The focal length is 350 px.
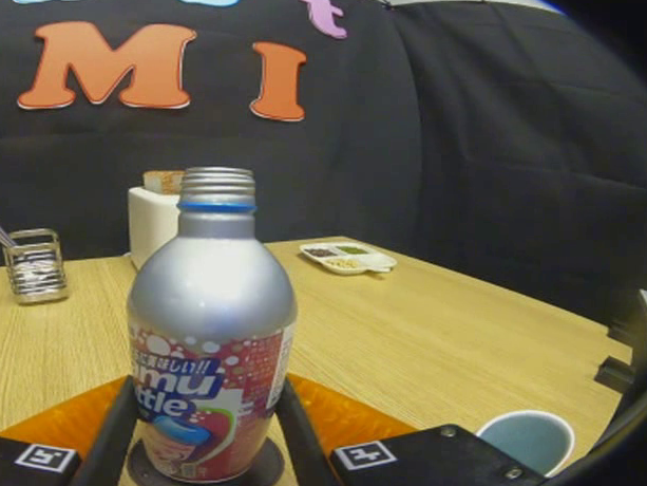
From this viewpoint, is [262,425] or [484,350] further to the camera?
[484,350]

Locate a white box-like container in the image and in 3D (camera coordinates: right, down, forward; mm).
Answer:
(152,222), at (-202, -31, 376)

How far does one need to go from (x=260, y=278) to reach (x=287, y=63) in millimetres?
732

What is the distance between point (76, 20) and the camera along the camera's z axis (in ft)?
1.328

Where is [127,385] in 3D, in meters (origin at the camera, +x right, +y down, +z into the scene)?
(-0.075, 0.067, 0.112)

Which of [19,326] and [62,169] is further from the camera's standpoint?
[62,169]

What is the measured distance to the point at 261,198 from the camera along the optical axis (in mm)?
716

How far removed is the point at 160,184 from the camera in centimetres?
41.0

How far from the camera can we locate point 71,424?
7.3 centimetres

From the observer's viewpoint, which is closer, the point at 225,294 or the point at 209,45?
the point at 225,294

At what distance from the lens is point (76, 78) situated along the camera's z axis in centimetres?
45.0

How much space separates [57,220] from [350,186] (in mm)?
668

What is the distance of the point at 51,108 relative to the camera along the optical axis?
43.5 cm

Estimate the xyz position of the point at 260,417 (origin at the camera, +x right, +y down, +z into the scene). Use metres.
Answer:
(-0.019, 0.076, 0.116)

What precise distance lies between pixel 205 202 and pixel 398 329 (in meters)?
0.310

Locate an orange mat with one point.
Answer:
[357,417]

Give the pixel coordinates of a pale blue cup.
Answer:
(528,438)

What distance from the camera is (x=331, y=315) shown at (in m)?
0.380

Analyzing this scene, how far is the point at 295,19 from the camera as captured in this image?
652mm

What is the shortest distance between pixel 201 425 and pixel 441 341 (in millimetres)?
302

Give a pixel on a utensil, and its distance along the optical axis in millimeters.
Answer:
(34, 265), 286 millimeters
